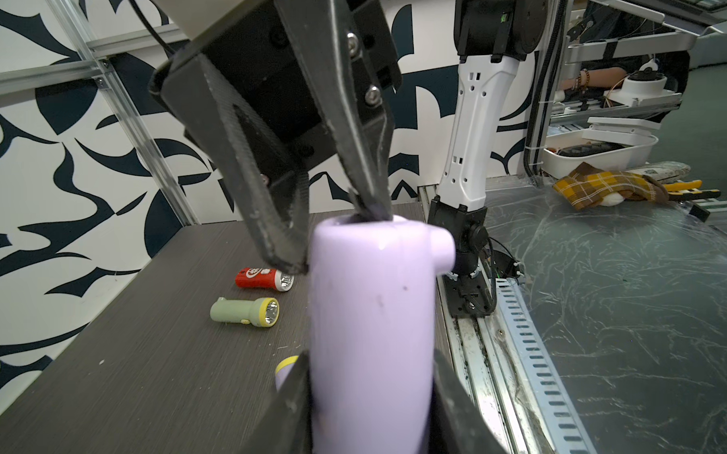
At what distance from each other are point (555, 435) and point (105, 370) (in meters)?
0.684

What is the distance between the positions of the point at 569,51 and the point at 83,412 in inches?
42.30

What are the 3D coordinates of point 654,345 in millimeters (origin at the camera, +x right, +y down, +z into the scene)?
(392, 149, 367)

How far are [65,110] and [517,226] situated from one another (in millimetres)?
1022

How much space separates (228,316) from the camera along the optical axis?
0.495 meters

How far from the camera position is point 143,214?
0.755m

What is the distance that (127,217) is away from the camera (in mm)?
714

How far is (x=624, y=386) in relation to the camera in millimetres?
339

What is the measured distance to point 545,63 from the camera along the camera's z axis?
0.579m

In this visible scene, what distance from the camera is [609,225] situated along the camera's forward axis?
0.542 metres

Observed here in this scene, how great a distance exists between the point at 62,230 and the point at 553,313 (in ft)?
3.117

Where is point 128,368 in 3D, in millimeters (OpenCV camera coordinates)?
(-400, 225, 477)

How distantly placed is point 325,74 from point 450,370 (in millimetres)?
94

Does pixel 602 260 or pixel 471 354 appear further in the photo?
pixel 602 260

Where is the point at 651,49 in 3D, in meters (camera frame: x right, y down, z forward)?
(0.574, -0.333, 0.514)

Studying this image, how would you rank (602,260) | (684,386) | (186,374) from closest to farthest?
(684,386)
(186,374)
(602,260)

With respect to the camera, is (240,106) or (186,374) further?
(186,374)

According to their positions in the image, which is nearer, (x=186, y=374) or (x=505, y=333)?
(x=505, y=333)

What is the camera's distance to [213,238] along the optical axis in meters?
0.756

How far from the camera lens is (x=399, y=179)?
0.783 meters

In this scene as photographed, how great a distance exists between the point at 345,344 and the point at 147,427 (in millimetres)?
505

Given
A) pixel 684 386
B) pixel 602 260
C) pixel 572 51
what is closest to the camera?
pixel 684 386

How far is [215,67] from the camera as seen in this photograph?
104mm
